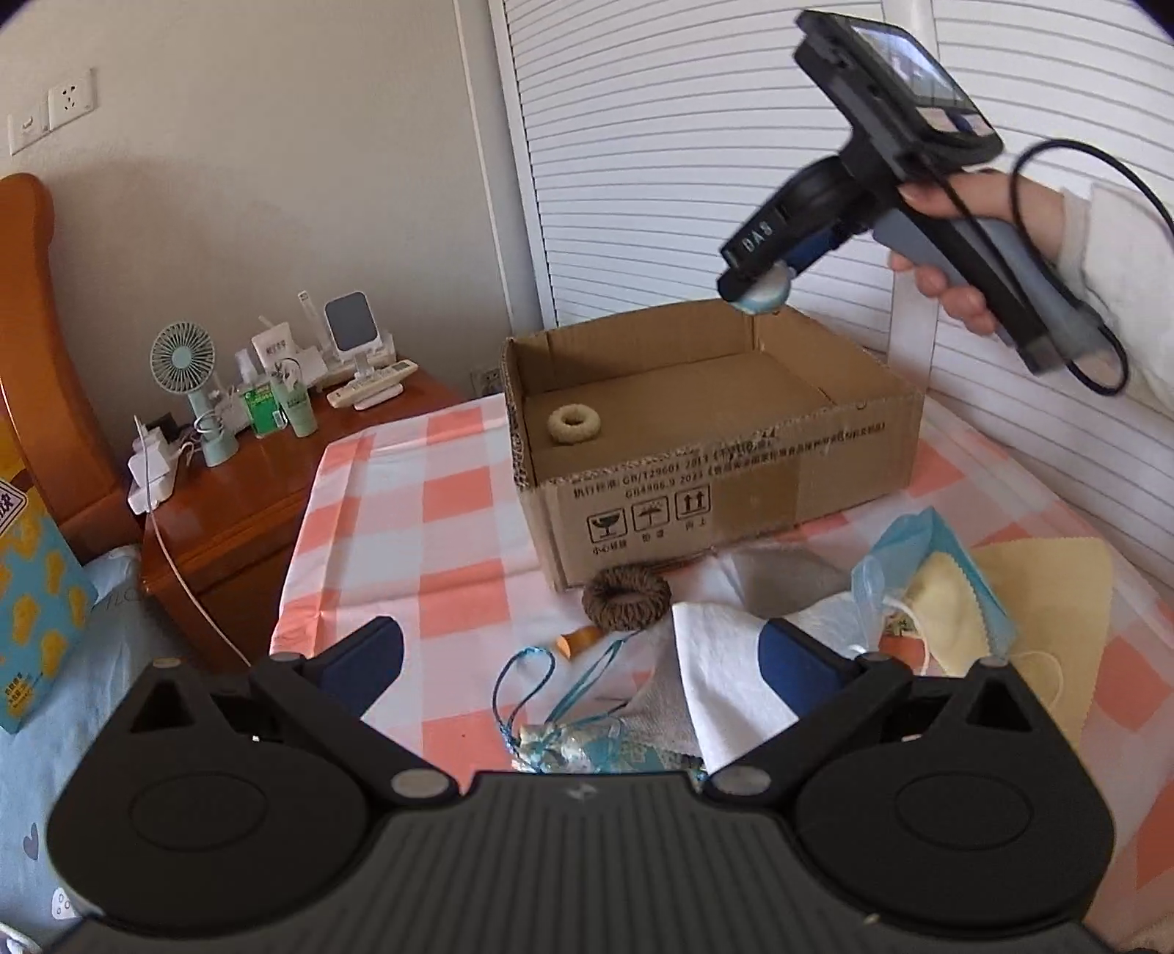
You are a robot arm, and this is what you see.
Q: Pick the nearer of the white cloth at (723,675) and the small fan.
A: Pretty sure it's the white cloth.
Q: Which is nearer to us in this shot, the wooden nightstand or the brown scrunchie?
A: The brown scrunchie is in front.
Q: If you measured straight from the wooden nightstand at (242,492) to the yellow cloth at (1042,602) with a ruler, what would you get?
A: About 0.772 m apart.
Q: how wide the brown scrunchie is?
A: Probably around 0.049 m.
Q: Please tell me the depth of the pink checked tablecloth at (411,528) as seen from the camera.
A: Roughly 0.387 m from the viewpoint.
